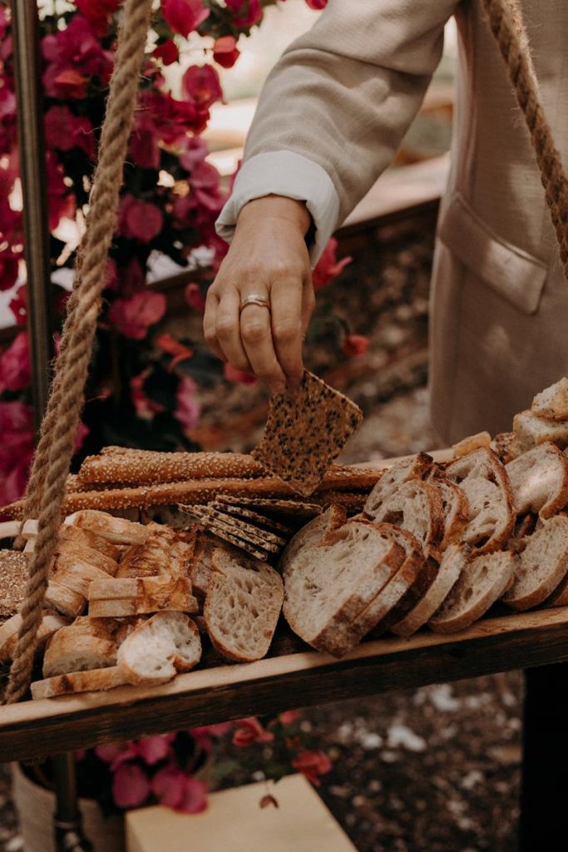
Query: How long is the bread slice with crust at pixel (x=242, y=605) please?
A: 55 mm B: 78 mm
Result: B
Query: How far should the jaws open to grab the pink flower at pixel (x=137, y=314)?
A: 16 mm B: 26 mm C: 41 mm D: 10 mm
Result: C
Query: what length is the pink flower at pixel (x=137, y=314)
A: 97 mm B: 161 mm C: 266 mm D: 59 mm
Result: D
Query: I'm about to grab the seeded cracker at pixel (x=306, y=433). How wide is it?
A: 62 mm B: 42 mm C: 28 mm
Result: A
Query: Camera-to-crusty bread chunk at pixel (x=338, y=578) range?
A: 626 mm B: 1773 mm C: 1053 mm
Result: C
